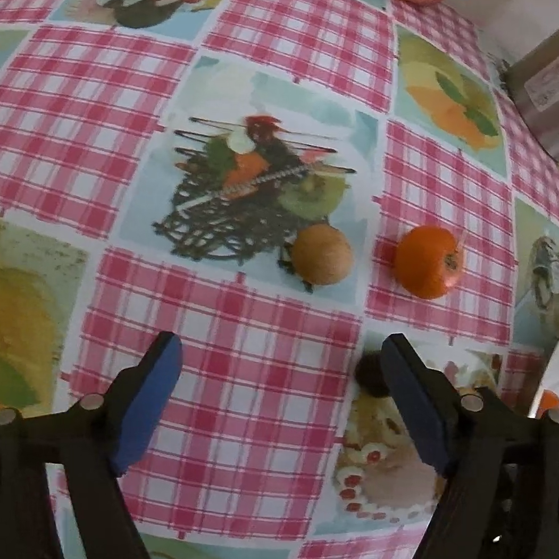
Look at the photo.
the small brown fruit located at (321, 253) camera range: 0.132 m.
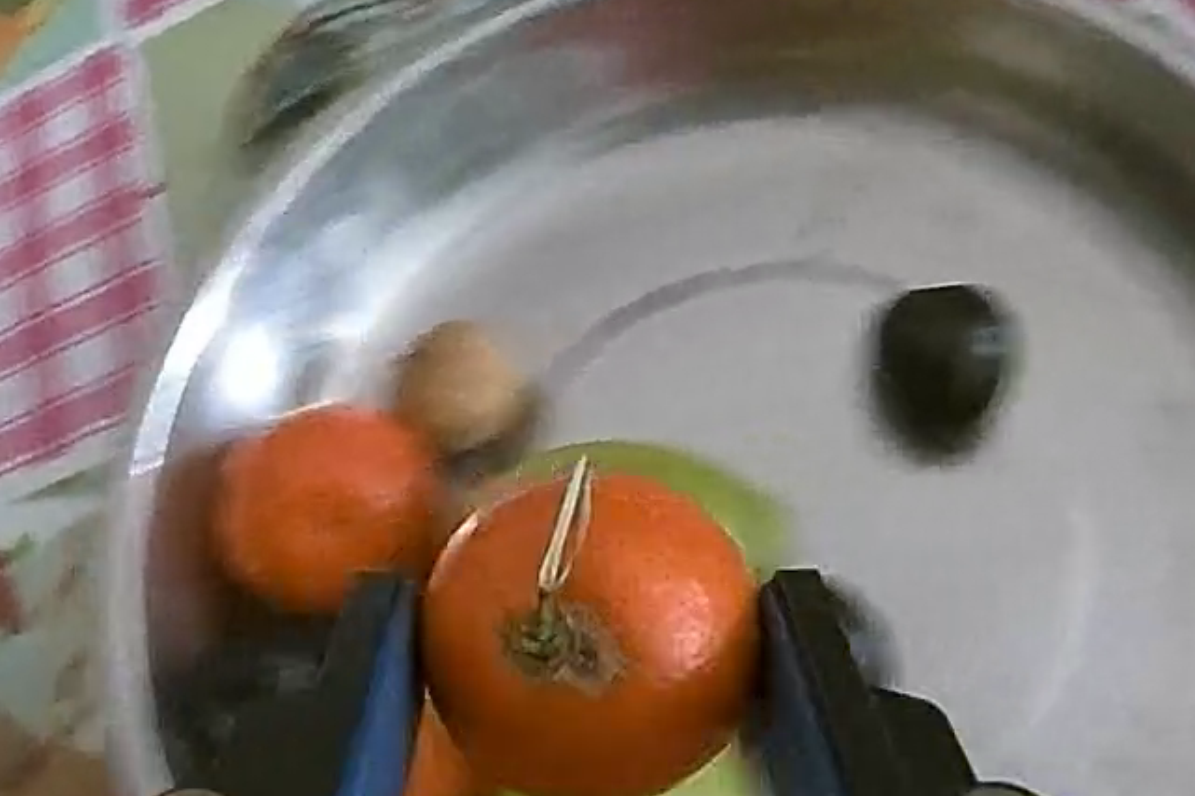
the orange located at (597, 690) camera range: 0.103 m.
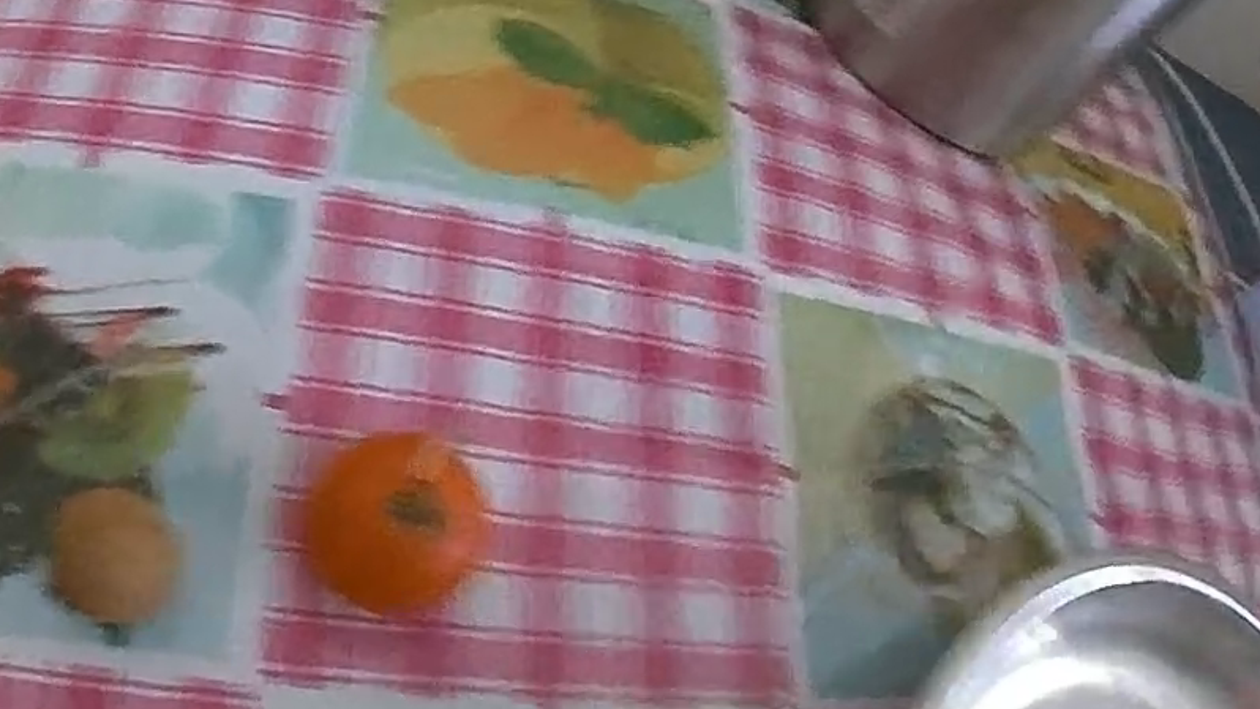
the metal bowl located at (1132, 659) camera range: 0.267 m.
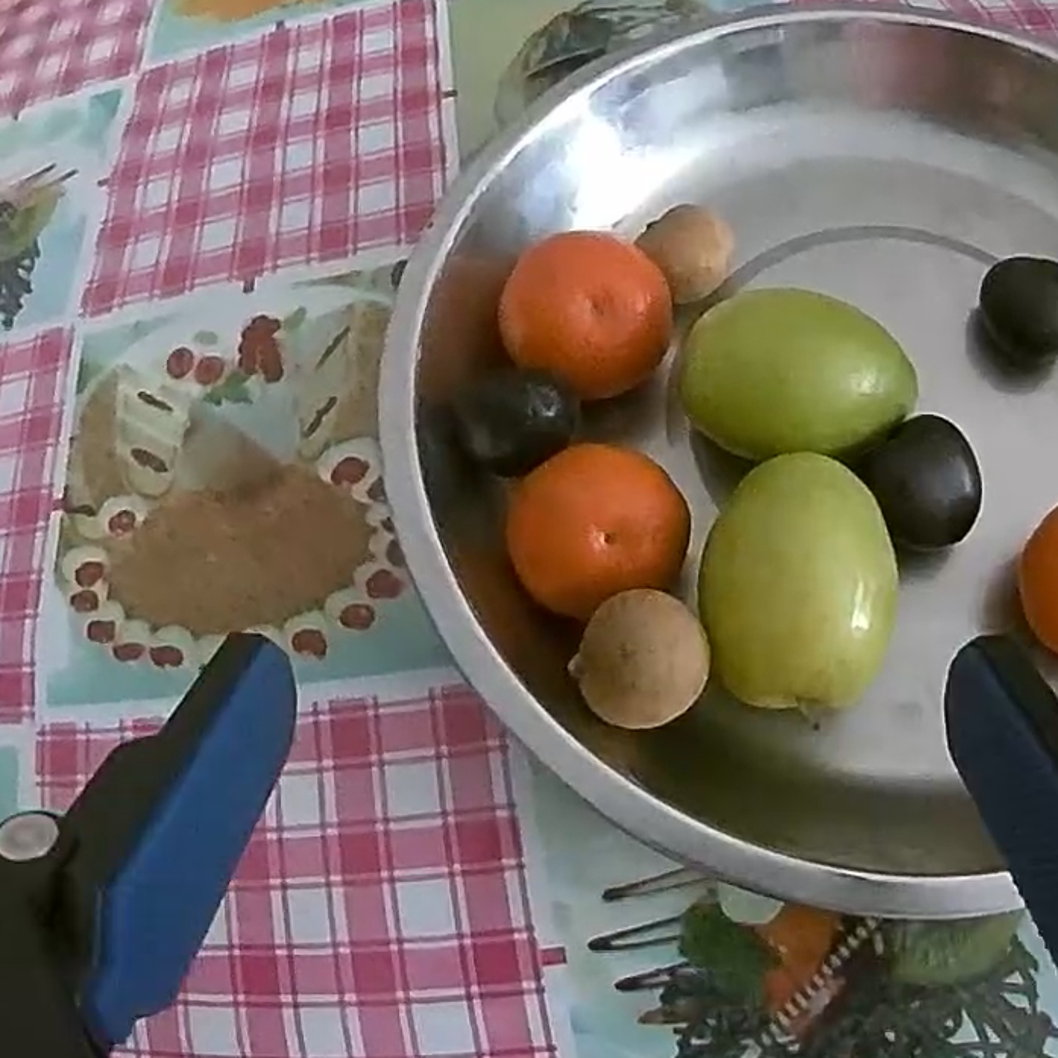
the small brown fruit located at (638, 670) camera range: 0.161 m.
